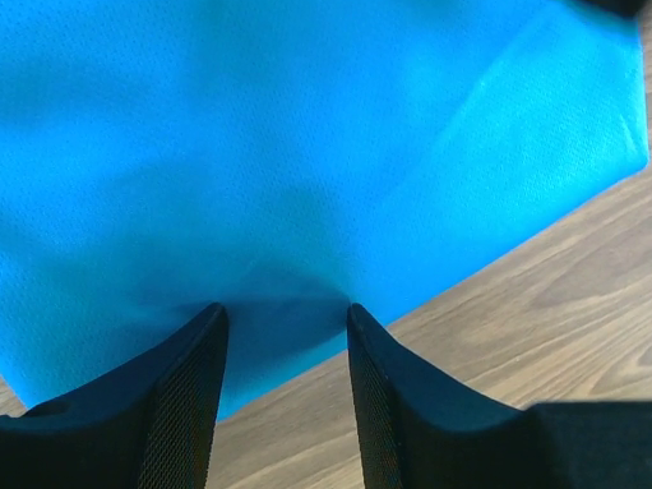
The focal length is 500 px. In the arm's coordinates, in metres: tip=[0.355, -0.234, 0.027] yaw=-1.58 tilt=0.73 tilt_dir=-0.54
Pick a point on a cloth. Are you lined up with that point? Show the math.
Cloth: pixel (288, 130)
Spot straight below the gripper: (280, 312)
Error right in the image ≈ 0.002 m
Error up in the image ≈ 0.053 m
Image right, in the arm's axes = (cos(yaw), sin(yaw)) = (cos(-1.58), sin(-1.58)) = (-0.009, -1.000)
Image up, in the arm's axes = (-sin(yaw), cos(yaw)) = (1.000, -0.009)
Move = error right × image right + error up × image up = 0.002 × (-0.009, -1.000) + 0.053 × (1.000, -0.009) = (0.053, -0.002) m
Target = tip + move = (0.355, -0.234) + (0.053, -0.002) = (0.408, -0.236) m
Distance to move = √(0.053² + (-0.002)²) = 0.053 m
Lined up (within 0.02 m)? 0.053 ≥ 0.02, so no
